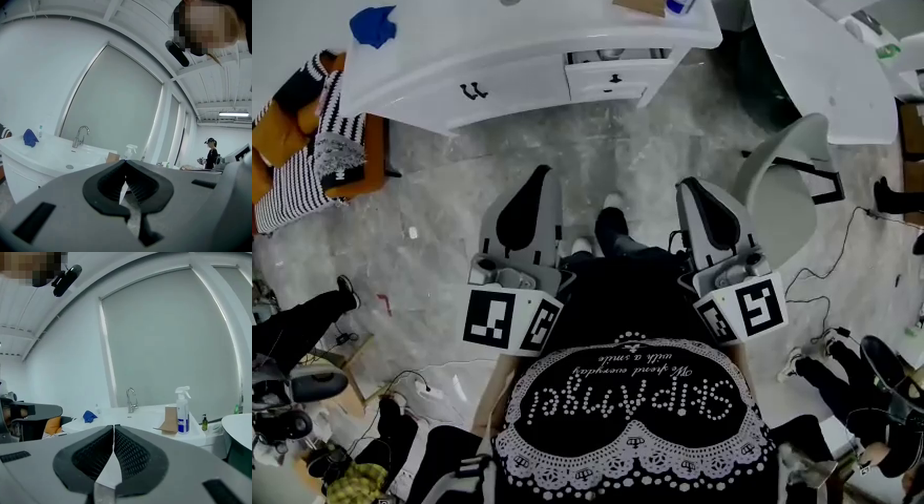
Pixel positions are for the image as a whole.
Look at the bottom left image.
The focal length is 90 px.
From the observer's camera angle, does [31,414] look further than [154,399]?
No

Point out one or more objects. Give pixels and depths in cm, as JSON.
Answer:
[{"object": "spray bottle", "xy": [182, 409], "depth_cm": 43.0}]

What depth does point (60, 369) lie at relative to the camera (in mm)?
1449

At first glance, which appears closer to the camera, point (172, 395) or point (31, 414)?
point (31, 414)

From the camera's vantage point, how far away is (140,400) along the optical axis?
1117 mm

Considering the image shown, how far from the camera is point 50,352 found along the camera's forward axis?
1619mm

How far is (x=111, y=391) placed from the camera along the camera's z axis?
1145 mm

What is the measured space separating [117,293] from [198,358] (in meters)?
1.520

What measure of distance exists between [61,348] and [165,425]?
1907 millimetres

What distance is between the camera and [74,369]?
1.292 metres

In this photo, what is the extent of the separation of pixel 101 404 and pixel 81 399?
361mm

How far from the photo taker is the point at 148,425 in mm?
670

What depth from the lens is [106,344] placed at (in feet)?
4.106

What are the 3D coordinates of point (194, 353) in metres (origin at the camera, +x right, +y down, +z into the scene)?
(0.764, -0.273, 0.928)

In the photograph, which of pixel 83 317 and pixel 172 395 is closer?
pixel 172 395

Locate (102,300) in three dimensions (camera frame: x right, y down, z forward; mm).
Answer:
(-376, -1359, 1338)

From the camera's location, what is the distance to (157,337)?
1058 mm

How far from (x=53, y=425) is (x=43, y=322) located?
2.417m
